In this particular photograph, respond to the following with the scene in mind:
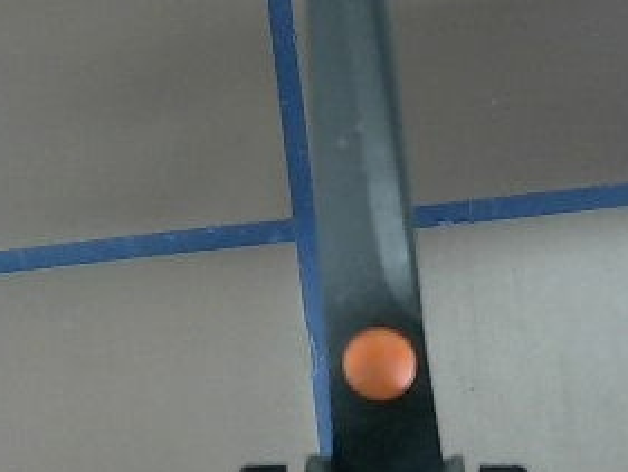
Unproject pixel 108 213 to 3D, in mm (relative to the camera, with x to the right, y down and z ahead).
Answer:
(-86, -9, 433)

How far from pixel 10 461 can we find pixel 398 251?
1.157ft

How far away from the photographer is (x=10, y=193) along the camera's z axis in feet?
1.42

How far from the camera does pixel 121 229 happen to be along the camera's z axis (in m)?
0.43

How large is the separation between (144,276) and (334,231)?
307mm

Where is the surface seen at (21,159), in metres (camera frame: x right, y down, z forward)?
(-0.122, -0.032, 0.430)

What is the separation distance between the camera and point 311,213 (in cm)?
43.6

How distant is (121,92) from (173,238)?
0.210 ft

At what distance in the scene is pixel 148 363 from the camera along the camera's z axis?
44.3 centimetres

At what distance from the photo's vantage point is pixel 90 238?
17.12 inches

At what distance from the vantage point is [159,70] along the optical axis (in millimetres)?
426

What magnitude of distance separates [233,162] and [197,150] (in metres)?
0.02

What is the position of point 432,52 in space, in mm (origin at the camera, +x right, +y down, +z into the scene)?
(49, -76, 428)

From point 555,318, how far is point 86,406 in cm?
20.5

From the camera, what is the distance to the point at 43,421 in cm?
44.5

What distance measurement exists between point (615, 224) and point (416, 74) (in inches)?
4.17

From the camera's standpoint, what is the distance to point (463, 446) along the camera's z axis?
0.45 metres

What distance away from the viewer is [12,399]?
44.3 centimetres
